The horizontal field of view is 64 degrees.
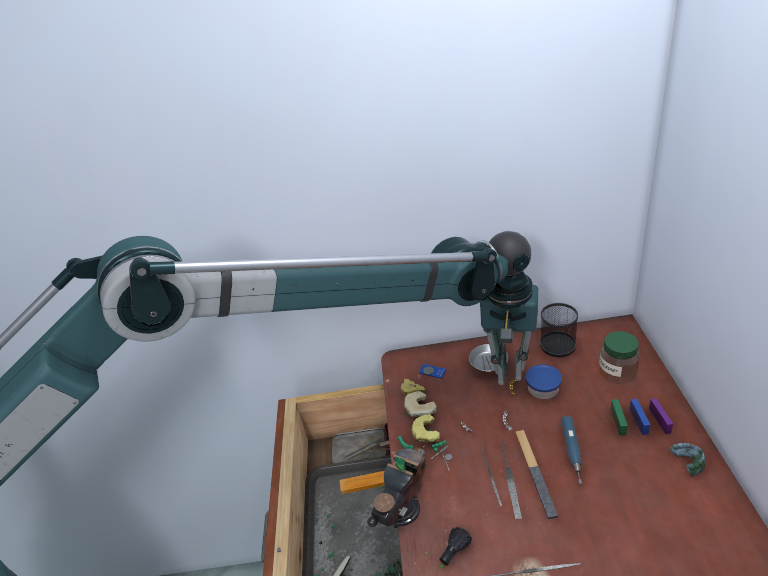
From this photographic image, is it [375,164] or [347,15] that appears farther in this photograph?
[375,164]

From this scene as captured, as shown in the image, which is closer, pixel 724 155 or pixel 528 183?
pixel 724 155

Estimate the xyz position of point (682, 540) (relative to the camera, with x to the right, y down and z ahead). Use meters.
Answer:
(0.507, 0.429, 1.050)

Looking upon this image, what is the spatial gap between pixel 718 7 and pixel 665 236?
45.8 cm

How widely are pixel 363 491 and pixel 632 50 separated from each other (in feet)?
3.49

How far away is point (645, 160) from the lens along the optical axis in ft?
4.18

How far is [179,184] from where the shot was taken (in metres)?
1.23

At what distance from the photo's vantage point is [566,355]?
1.43 m

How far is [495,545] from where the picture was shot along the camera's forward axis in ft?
3.57

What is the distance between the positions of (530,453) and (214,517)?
1.11 meters

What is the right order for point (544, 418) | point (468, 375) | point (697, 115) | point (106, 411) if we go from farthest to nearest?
point (106, 411)
point (468, 375)
point (544, 418)
point (697, 115)

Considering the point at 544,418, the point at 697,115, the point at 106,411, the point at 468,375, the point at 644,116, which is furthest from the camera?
the point at 106,411

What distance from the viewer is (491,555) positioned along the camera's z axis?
107.4cm

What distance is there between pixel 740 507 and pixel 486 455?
45.0 centimetres

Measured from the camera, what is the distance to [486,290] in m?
1.08

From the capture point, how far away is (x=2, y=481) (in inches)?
34.74

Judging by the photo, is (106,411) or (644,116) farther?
(106,411)

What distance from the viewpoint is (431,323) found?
1492 millimetres

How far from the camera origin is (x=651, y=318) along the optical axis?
141.4cm

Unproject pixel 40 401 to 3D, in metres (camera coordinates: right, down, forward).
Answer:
(-0.469, 0.155, 0.843)

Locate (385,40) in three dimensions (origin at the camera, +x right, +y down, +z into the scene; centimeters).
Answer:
(0.3, -43.9, 109.5)

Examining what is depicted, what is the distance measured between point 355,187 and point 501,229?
33.5 centimetres

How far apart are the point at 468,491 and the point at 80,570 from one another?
59.33 inches
